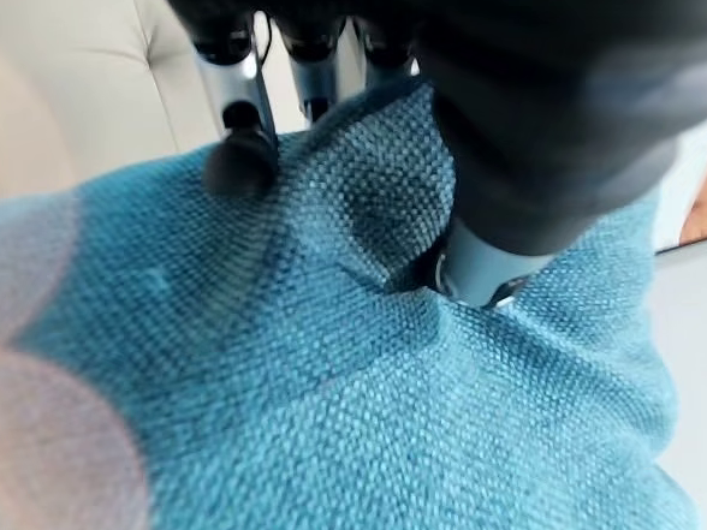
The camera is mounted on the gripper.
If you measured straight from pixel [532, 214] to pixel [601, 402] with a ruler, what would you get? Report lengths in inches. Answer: 3.0
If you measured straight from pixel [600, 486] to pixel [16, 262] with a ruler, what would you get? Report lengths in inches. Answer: 6.7
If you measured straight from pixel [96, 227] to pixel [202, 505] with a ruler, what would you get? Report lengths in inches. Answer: 2.9
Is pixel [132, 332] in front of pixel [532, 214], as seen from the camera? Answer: Nope
